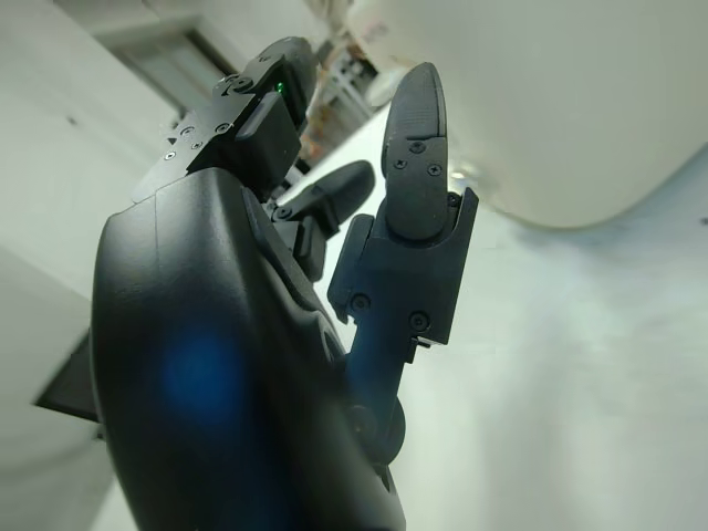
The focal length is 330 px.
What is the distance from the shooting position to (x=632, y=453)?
12.5 centimetres

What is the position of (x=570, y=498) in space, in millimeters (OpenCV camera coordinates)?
(90, 97, 129)

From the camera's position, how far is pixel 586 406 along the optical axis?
145mm

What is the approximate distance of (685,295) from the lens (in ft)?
0.46

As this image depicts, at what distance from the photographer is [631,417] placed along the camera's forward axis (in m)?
0.13

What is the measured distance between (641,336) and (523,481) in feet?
0.27

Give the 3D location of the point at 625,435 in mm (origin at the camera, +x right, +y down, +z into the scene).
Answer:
(113, 72, 129)

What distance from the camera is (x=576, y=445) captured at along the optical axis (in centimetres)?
13.9

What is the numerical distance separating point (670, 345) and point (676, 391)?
1.9 cm

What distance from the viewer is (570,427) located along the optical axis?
0.14 metres

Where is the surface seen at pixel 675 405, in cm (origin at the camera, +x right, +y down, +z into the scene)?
(12.8, 5.8, 12.3)

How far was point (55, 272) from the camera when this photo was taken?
155.4 cm

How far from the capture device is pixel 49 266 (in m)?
1.54

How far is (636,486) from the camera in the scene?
0.12 m
